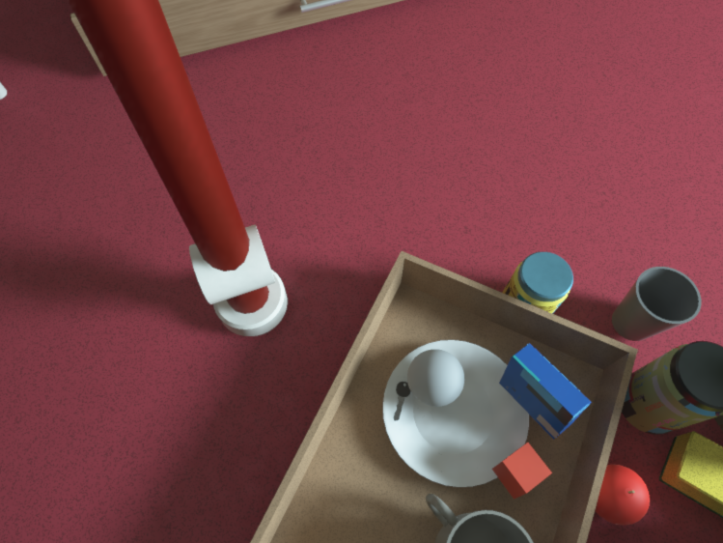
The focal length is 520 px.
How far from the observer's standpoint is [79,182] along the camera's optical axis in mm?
807

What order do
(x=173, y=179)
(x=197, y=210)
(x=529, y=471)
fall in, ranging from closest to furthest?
1. (x=173, y=179)
2. (x=197, y=210)
3. (x=529, y=471)

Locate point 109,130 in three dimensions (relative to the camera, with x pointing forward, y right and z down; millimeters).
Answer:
(854, -417, -232)

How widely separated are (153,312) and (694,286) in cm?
68.8

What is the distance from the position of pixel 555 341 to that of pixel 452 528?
0.895 feet

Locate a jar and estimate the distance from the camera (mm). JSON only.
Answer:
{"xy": [682, 387], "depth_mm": 524}

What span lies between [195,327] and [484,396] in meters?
0.390

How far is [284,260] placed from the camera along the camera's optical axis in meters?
0.743

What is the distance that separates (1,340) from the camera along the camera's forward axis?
0.690 meters

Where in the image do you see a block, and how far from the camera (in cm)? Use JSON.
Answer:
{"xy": [521, 471], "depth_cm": 55.3}

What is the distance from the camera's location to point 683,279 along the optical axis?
62.9 centimetres

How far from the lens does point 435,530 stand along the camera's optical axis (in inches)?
22.97

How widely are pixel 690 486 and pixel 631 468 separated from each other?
6.1cm

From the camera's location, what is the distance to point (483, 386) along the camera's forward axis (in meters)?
0.652

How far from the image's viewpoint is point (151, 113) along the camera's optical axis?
1.297ft

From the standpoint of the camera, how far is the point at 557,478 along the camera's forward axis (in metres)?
0.608

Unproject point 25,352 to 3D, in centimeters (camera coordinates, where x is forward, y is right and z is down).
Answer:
(68.3, -44.8, 10.8)

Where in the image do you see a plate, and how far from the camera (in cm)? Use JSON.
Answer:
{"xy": [459, 426], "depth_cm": 63.1}

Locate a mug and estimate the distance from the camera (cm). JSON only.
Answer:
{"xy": [480, 540], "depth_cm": 57.5}

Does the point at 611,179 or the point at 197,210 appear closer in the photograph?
the point at 197,210

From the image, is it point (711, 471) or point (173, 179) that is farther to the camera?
point (711, 471)
